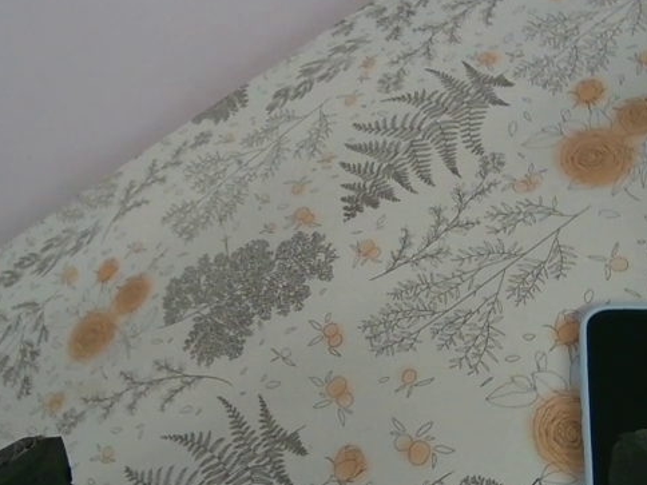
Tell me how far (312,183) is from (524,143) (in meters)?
0.150

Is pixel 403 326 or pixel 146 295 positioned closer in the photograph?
pixel 403 326

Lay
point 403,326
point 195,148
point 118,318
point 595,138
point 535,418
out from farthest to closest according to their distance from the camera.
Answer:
point 195,148 → point 118,318 → point 595,138 → point 403,326 → point 535,418

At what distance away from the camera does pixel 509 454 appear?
11.21 inches

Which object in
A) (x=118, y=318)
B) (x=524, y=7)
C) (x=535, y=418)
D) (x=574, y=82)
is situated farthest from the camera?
(x=524, y=7)

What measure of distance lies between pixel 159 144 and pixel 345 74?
17.5 centimetres

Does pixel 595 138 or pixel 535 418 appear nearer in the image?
pixel 535 418

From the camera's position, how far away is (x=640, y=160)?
34.7 centimetres

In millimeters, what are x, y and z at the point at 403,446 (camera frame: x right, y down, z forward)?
(42, 109, 305)

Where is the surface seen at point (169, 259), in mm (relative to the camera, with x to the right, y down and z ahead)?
(-116, 13, 436)

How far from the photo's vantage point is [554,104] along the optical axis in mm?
392

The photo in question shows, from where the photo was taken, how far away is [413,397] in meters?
0.317

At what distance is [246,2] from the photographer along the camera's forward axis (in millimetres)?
484

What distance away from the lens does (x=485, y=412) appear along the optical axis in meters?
0.300

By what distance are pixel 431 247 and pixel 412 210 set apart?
3.3 centimetres

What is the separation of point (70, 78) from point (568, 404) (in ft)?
1.391

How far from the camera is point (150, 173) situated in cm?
49.9

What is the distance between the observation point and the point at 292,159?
0.449 metres

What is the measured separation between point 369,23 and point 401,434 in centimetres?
35.4

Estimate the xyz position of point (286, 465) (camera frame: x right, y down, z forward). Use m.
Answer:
(-0.021, 0.125, 0.321)

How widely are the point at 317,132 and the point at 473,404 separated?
24.4 centimetres

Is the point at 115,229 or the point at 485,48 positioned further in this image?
the point at 115,229

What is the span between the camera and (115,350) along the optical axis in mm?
407
